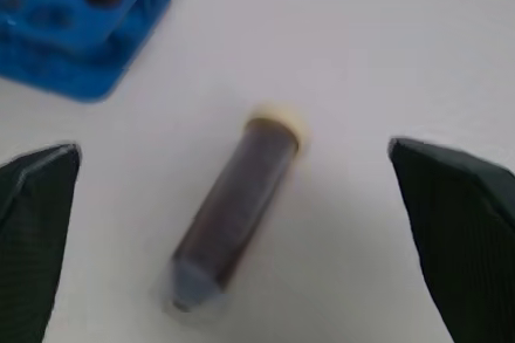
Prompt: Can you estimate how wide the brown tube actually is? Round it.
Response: Around 3 cm

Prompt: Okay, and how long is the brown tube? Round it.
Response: Around 10 cm

